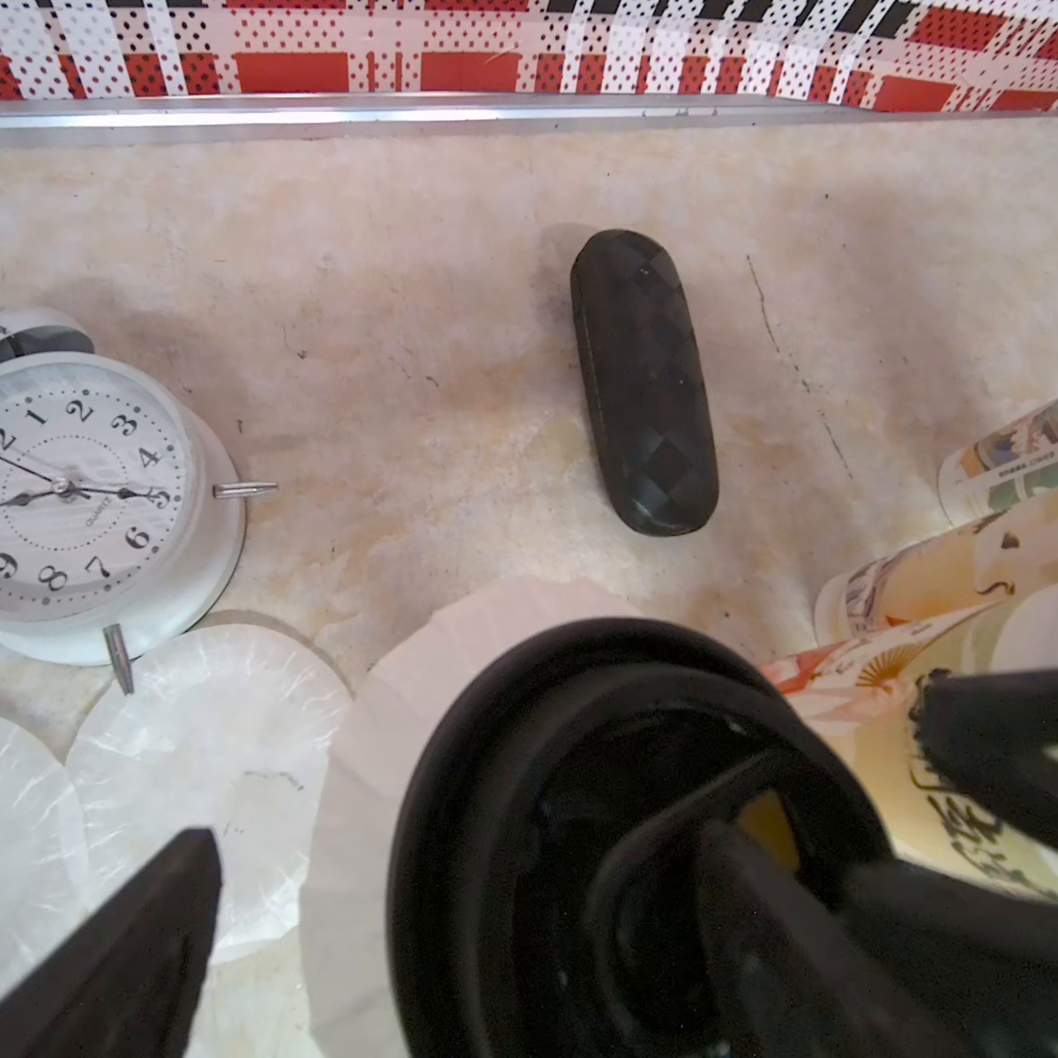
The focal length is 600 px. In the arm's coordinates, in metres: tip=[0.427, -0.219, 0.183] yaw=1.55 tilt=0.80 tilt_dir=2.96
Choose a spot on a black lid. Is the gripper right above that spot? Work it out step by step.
Black lid: pixel (478, 751)
Where the gripper would land: (454, 859)
Gap right in the image ~ 0.004 m
Gap up in the image ~ 0.016 m
Image right, in the arm's axes = (cos(yaw), sin(yaw)) = (cos(1.55), sin(1.55)) = (0.021, 1.000)
Image up, in the arm's axes = (-sin(yaw), cos(yaw)) = (-1.000, 0.021)
Move = gap right * image right + gap up * image up = 0.004 * (0.021, 1.000) + 0.016 * (-1.000, 0.021) = (-0.016, 0.004) m
Target = tip + move = (0.427, -0.219) + (-0.016, 0.004) = (0.411, -0.215) m
Distance to move = sqrt((-0.016)**2 + 0.004**2) = 0.016 m
Lined up (within 0.02 m)? 0.016 < 0.02, so yes
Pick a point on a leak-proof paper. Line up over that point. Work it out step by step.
Leak-proof paper: pixel (450, 660)
Where the gripper would land: (454, 859)
Gap right in the image ~ 0.000 m
Gap up in the image ~ 0.030 m
Image right, in the arm's axes = (cos(yaw), sin(yaw)) = (cos(1.55), sin(1.55)) = (0.021, 1.000)
Image up, in the arm's axes = (-sin(yaw), cos(yaw)) = (-1.000, 0.021)
Move = gap right * image right + gap up * image up = 0.000 * (0.021, 1.000) + 0.030 * (-1.000, 0.021) = (-0.030, 0.001) m
Target = tip + move = (0.427, -0.219) + (-0.030, 0.001) = (0.397, -0.218) m
Distance to move = sqrt((-0.030)**2 + 0.001**2) = 0.030 m
Lined up already (within 0.02 m)? 0.030 >= 0.02, so no
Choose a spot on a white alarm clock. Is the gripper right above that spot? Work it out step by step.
White alarm clock: pixel (55, 495)
Where the gripper would land: (454, 859)
Gap right in the image ~ -0.131 m
Gap up in the image ~ 0.099 m
Image right, in the arm's axes = (cos(yaw), sin(yaw)) = (cos(1.55), sin(1.55)) = (0.021, 1.000)
Image up, in the arm's axes = (-sin(yaw), cos(yaw)) = (-1.000, 0.021)
Move = gap right * image right + gap up * image up = -0.131 * (0.021, 1.000) + 0.099 * (-1.000, 0.021) = (-0.102, -0.129) m
Target = tip + move = (0.427, -0.219) + (-0.102, -0.129) = (0.325, -0.348) m
Distance to move = sqrt((-0.102)**2 + (-0.129)**2) = 0.164 m
Lined up (within 0.02 m)? 0.164 >= 0.02, so no
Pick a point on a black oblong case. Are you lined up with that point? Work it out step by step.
Black oblong case: pixel (643, 385)
Where the gripper would land: (454, 859)
Gap right in the image ~ 0.119 m
Gap up in the image ~ 0.172 m
Image right, in the arm's axes = (cos(yaw), sin(yaw)) = (cos(1.55), sin(1.55)) = (0.021, 1.000)
Image up, in the arm's axes = (-sin(yaw), cos(yaw)) = (-1.000, 0.021)
Move = gap right * image right + gap up * image up = 0.119 * (0.021, 1.000) + 0.172 * (-1.000, 0.021) = (-0.170, 0.123) m
Target = tip + move = (0.427, -0.219) + (-0.170, 0.123) = (0.257, -0.096) m
Distance to move = sqrt((-0.170)**2 + 0.123**2) = 0.210 m
Lined up (within 0.02 m)? 0.210 >= 0.02, so no
